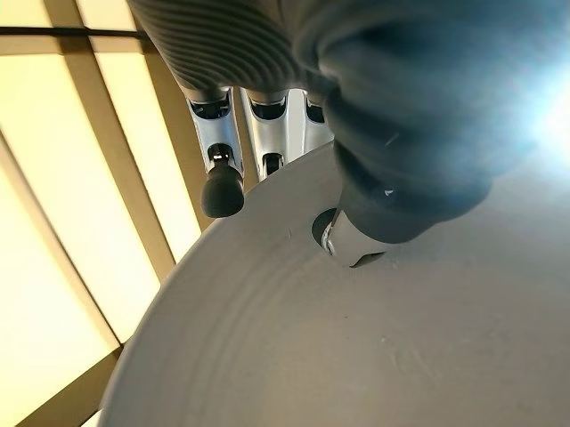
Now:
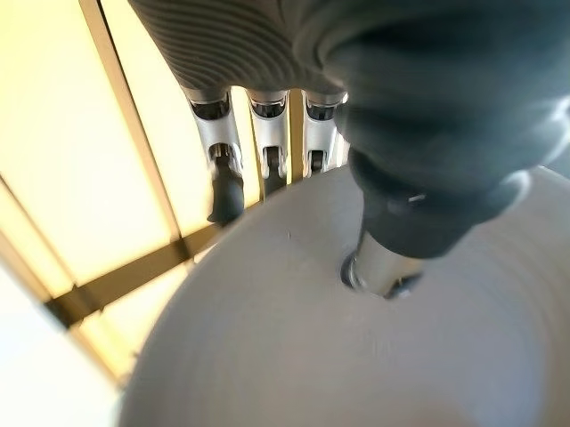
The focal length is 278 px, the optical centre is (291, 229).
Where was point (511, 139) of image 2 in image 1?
moved
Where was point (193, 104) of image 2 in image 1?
on the gripper
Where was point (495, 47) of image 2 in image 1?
on the gripper
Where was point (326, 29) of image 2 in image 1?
on the gripper
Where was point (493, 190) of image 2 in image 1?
on the gripper
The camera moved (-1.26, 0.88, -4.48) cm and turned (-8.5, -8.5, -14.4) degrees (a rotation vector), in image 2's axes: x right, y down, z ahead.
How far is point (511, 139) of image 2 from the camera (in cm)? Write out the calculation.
In image 1: it moved, so can't triangulate
Estimated depth ≈ 4.8 cm
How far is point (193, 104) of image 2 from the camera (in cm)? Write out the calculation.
In image 1: it moves with the camera, so can't triangulate
Estimated depth ≈ 11.7 cm
